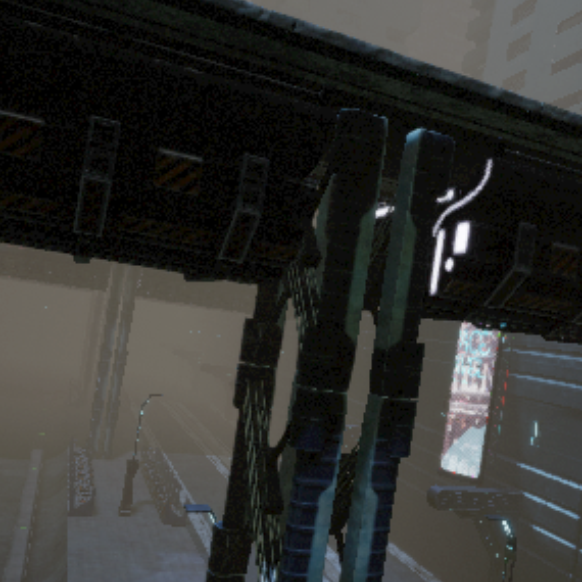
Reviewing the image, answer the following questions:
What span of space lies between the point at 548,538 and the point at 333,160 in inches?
745

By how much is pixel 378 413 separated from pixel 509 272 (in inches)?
83.8

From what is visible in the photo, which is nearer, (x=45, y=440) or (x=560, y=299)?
(x=560, y=299)

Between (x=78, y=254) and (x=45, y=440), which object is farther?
(x=45, y=440)

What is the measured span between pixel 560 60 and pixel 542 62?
205 cm

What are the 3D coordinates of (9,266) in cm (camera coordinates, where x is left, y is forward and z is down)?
(1569, 3833, -126)

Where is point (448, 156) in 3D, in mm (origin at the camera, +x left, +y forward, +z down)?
(-1794, 7306, -1496)

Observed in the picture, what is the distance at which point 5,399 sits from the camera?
63378mm

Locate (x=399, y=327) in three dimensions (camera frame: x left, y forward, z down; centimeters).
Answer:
(-123, 716, 42)

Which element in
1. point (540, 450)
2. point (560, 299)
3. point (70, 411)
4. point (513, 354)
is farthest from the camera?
point (70, 411)

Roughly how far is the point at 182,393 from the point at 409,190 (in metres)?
73.0

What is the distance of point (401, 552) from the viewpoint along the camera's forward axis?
2954cm

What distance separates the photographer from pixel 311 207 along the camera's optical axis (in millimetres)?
6461

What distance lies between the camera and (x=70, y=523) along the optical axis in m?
28.1

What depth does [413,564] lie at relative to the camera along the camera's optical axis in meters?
28.1

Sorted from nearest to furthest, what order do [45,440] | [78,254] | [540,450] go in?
[78,254], [540,450], [45,440]

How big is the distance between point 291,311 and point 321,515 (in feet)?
120

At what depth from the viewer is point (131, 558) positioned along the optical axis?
25006 millimetres

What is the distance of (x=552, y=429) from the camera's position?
22.0 m

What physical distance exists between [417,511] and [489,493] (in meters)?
7.97

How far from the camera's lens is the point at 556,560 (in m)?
20.5

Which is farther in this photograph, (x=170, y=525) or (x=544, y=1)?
(x=544, y=1)

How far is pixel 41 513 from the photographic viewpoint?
31852 mm
